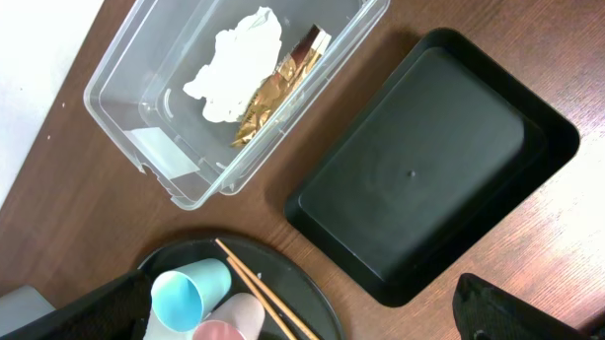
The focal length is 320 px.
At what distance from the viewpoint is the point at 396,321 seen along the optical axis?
0.420m

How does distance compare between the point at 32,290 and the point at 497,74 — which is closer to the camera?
the point at 497,74

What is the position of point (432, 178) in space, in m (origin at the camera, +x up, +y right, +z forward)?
(-0.011, 0.155, 0.381)

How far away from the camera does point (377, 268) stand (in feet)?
1.356

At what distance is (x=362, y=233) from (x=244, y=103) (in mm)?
220

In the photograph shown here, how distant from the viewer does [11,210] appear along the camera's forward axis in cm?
55.1

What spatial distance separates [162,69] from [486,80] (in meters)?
0.396

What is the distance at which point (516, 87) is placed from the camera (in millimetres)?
327

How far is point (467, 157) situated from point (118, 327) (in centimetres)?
37.7

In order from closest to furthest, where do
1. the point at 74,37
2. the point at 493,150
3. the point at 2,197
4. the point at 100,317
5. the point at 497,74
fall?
the point at 100,317
the point at 497,74
the point at 493,150
the point at 74,37
the point at 2,197

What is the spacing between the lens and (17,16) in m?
0.382

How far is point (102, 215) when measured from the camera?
50.7cm

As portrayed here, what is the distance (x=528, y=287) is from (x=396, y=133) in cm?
24.0

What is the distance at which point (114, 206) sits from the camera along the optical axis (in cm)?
49.8

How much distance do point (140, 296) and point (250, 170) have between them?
0.343 metres

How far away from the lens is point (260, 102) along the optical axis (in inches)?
14.94

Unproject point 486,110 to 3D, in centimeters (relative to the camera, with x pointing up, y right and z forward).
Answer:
(6.6, 20.5, 35.7)

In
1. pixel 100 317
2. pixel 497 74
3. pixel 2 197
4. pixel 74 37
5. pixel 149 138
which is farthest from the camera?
pixel 2 197

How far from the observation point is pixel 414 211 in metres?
0.391

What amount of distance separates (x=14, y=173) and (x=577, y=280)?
826 millimetres

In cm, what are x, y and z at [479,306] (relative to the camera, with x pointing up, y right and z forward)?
(-3.5, 4.5, 8.2)

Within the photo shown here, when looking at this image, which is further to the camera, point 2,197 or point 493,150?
point 2,197
